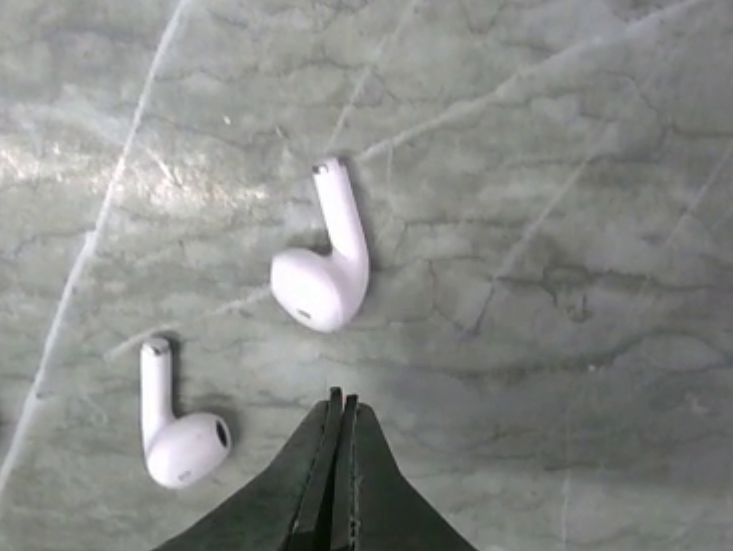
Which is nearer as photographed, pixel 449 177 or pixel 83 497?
pixel 449 177

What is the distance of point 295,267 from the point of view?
0.151 meters

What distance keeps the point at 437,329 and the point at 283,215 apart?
0.038m

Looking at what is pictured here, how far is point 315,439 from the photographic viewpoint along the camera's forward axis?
0.120 metres

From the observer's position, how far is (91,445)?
0.177m

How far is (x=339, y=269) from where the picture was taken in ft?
0.496

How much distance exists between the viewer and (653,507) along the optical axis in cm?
16.9

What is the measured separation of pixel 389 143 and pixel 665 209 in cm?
5.3

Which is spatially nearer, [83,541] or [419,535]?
[419,535]

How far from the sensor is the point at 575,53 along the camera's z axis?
0.452 ft

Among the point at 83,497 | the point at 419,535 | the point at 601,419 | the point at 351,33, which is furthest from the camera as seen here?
the point at 83,497

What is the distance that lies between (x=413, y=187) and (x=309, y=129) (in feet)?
0.072

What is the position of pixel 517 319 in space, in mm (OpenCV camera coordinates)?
(30, 9, 156)

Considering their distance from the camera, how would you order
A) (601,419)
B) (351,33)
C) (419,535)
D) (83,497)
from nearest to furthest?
1. (419,535)
2. (351,33)
3. (601,419)
4. (83,497)

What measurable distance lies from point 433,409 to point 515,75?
6.9 centimetres

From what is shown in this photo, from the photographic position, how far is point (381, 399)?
166mm

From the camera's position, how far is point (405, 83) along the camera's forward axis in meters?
0.142

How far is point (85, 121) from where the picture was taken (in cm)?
15.0

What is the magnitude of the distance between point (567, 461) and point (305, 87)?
94 mm

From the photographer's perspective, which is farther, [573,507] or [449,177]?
[573,507]

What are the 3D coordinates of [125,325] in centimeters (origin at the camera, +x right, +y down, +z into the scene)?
(-5.1, 1.1, 16.5)

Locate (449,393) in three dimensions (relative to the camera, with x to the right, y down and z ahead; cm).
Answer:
(1.7, 2.5, 16.4)
